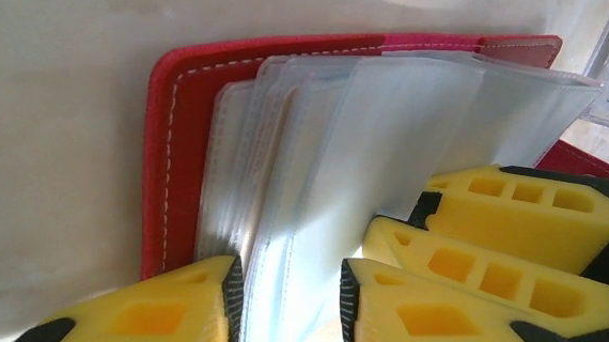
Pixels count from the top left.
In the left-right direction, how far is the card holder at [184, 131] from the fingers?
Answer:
1.9 centimetres left
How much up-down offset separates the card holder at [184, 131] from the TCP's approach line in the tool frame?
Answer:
3.9 centimetres up
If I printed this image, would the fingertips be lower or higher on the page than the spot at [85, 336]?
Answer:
higher
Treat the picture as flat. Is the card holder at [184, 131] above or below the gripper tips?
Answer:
above
